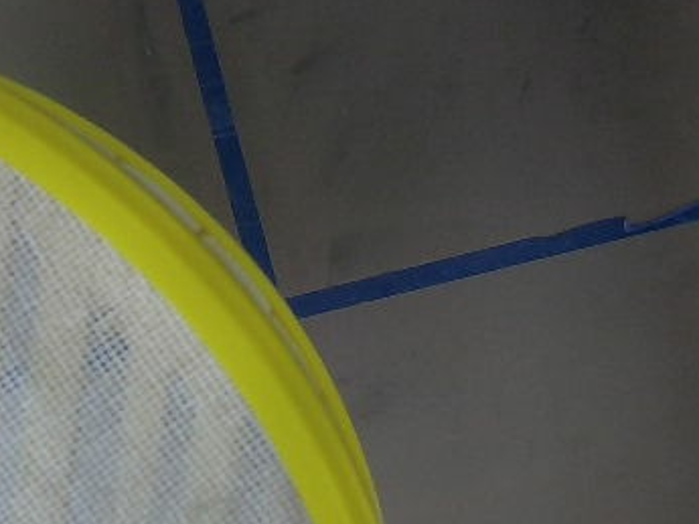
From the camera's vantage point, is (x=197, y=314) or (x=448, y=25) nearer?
(x=197, y=314)

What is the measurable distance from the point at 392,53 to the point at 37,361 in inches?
10.41

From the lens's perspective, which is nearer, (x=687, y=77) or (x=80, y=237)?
(x=80, y=237)

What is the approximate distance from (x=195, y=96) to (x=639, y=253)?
0.20 metres

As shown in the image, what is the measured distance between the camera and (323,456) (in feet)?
0.39

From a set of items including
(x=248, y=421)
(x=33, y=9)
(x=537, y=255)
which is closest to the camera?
(x=248, y=421)

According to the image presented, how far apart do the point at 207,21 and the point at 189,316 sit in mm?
283

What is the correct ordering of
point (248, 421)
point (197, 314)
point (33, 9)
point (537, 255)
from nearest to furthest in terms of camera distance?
point (197, 314) → point (248, 421) → point (33, 9) → point (537, 255)

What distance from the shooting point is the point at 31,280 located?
0.15m

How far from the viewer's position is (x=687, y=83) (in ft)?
1.30

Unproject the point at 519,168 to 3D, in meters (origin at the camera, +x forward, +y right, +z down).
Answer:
(0.395, 0.070, -0.038)

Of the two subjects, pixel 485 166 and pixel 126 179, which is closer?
pixel 126 179

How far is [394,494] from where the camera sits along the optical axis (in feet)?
1.35

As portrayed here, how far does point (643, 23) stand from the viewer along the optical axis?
15.38 inches

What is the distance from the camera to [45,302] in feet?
0.49

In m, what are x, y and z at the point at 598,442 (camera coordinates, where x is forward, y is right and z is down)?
(0.414, 0.110, 0.080)

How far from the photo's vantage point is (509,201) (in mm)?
397

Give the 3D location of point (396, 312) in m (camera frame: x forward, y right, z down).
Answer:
(0.400, 0.020, 0.022)

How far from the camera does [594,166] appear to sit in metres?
0.40

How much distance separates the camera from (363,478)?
12.7cm

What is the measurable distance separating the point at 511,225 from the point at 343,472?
0.29 m

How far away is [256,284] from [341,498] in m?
0.03

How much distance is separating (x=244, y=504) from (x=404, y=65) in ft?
0.88
